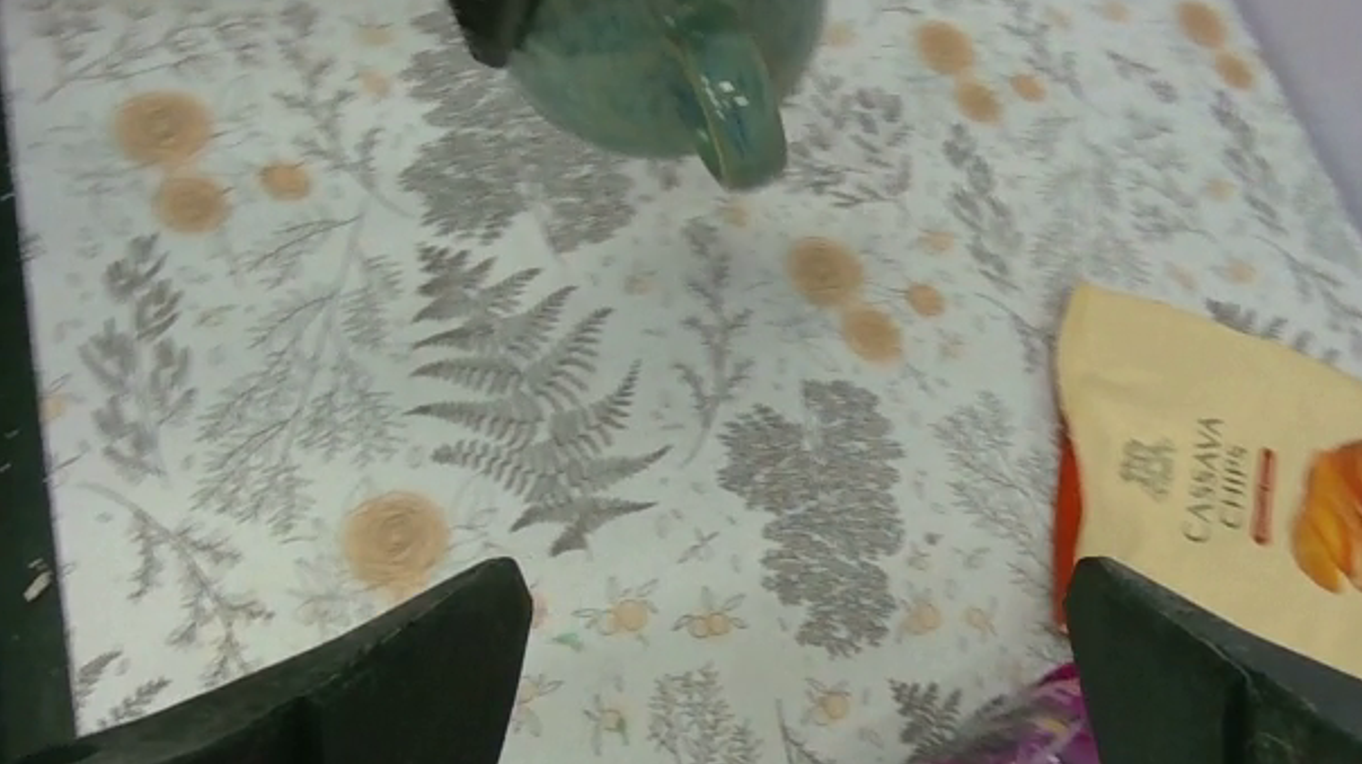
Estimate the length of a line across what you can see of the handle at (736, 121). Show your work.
Physical size ≈ 4.9 cm
Endpoints: (697, 4), (758, 186)
Size in the image = √((758 − 697)² + (186 − 4)²) = 192 px
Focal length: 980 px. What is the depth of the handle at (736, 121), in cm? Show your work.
Depth = focal length × physical size ÷ size in the image = 980 × 4.9 ÷ 192 = 25.0 cm
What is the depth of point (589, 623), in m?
0.399
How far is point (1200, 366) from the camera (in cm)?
50.4
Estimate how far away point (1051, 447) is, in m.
0.491
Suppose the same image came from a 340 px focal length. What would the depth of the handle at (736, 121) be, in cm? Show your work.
Depth = focal length × physical size ÷ size in the image = 340 × 4.9 ÷ 192 = 8.7 cm
